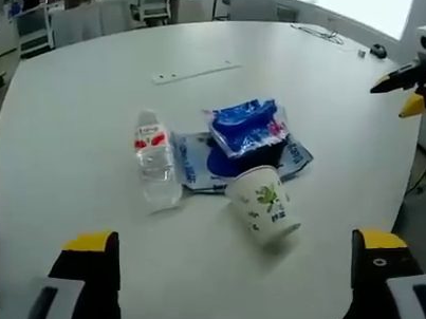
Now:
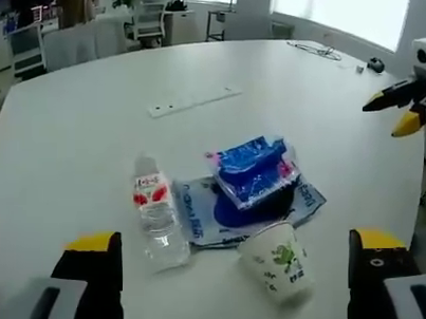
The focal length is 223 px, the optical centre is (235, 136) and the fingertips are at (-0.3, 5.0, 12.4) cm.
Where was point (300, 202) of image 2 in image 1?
[289, 158]
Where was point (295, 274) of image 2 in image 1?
[276, 213]
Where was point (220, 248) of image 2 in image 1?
[211, 194]
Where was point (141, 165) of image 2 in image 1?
[143, 118]
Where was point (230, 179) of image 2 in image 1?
[223, 131]
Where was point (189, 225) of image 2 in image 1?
[183, 171]
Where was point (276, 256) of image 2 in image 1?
[259, 195]
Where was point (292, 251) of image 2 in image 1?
[274, 193]
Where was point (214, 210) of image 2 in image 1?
[207, 160]
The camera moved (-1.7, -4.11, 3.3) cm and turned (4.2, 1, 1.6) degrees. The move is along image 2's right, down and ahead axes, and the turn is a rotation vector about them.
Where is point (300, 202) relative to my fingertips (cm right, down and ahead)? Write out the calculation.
In image 1: (289, 158)
Lens distortion: too large to triangulate
Depth by eye ≈ 32.6 cm
Right of the camera ≈ 10.1 cm
Down from the camera ≈ 10.3 cm
From the fingertips = (right, down, depth) - fingertips = (10.1, 10.3, 32.6) - (-0.3, 5.0, 12.4) = (10.4, 5.3, 20.2) cm
Between the fingers? no
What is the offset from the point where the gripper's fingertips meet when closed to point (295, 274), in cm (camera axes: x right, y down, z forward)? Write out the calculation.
In image 1: (276, 213)
Lens distortion: too large to triangulate
Depth by eye ≈ 19.0 cm
Right of the camera ≈ 6.1 cm
Down from the camera ≈ 14.1 cm
From the fingertips = (right, down, depth) - fingertips = (6.1, 14.1, 19.0) - (-0.3, 5.0, 12.4) = (6.4, 9.1, 6.6) cm
Between the fingers? no
